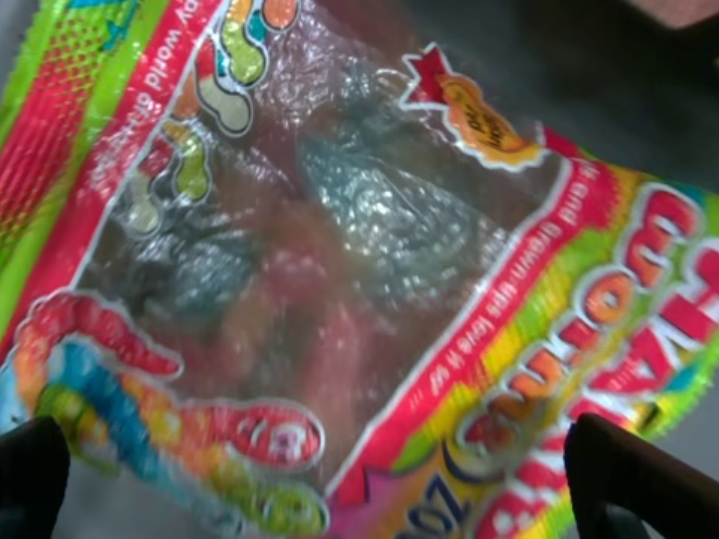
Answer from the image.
- please estimate depth for point (480, 379)
Options: 7.3 in | 23.4 in | 13.1 in | 4.1 in
- 4.1 in
- please estimate depth for point (605, 69)
Options: 1.9 in | 2.7 in | 1.3 in | 3.9 in
- 3.9 in
- please estimate depth for point (556, 223)
Options: 0.9 in | 4.0 in | 1.9 in
- 4.0 in
- please estimate depth for point (400, 339)
Options: 3.9 in | 2.1 in
- 3.9 in
